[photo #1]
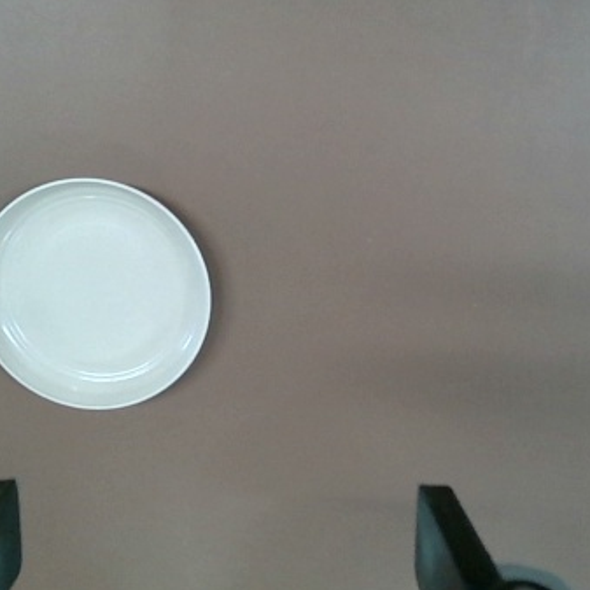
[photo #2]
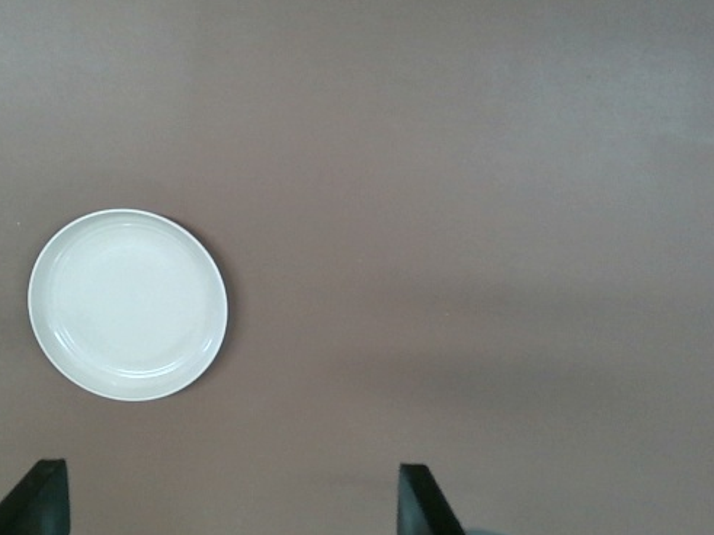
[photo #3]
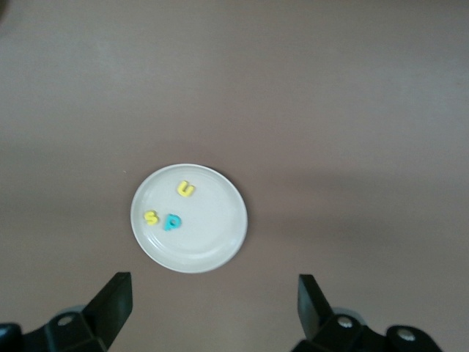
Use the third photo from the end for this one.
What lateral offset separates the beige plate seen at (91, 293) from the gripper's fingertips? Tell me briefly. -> Should be 13.6 centimeters left.
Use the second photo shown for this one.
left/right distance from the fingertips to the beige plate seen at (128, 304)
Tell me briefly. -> Maybe 13.6 centimeters left.
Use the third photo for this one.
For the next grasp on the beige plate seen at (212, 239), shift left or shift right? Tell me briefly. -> My answer: left.
